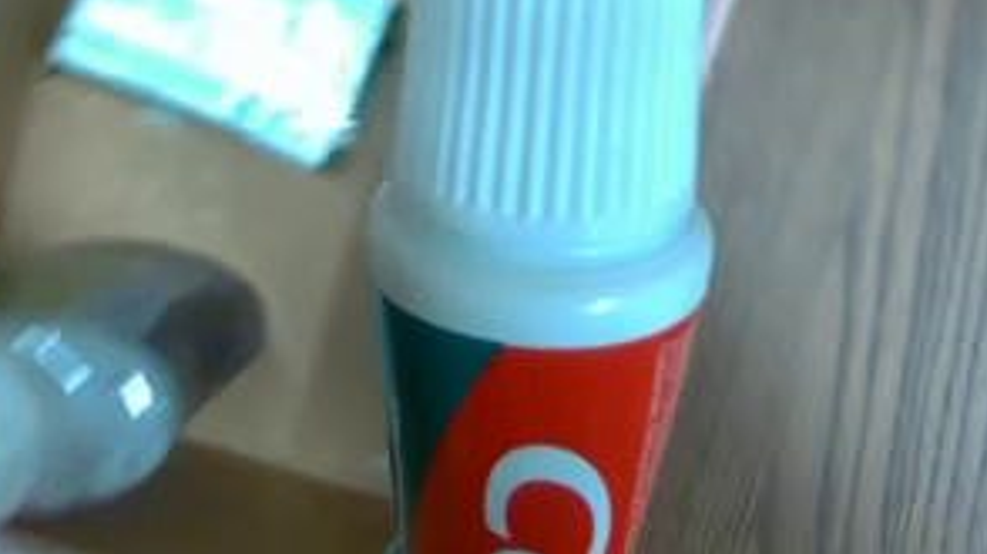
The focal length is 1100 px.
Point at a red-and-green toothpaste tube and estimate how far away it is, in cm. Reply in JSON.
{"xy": [538, 223], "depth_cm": 6.2}
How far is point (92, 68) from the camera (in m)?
0.31
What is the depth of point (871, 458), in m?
0.36
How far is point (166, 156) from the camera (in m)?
0.34
